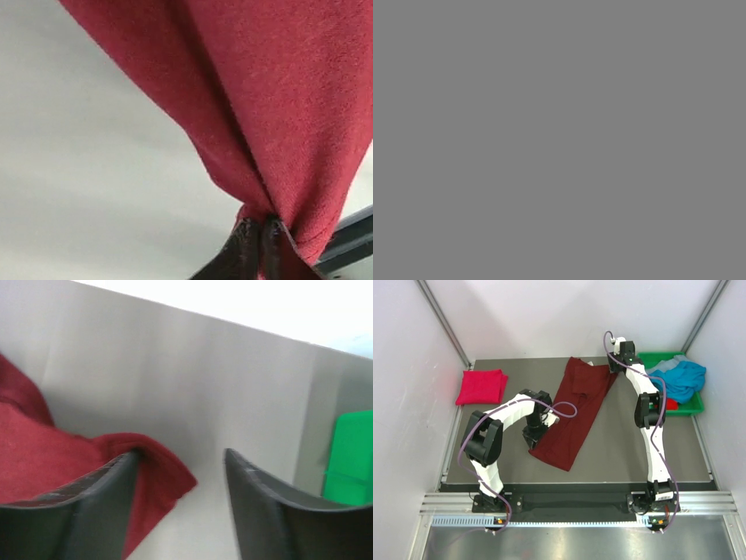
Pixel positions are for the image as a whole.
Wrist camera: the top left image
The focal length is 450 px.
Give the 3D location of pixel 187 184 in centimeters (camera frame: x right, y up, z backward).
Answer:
(0.1, -2.2, -21.9)

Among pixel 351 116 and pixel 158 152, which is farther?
pixel 158 152

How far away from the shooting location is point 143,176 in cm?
21.0

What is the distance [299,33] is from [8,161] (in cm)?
12.9

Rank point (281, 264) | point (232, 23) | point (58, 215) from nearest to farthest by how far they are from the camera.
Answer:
point (281, 264), point (232, 23), point (58, 215)

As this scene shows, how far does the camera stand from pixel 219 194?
229 mm

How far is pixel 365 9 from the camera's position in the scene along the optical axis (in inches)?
5.04

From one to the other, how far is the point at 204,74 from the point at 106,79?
0.036 metres

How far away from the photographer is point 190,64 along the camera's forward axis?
14.2cm

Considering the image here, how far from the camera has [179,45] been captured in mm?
139

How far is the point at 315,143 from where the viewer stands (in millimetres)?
148

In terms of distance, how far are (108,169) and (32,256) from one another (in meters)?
0.103

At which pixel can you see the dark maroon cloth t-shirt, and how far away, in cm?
(286, 35), 13.0 cm

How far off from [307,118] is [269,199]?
0.030 meters

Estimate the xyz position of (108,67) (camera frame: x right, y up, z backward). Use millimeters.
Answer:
(-25, 24, -154)

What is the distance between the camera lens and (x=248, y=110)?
145 mm

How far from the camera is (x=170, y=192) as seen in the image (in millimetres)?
224
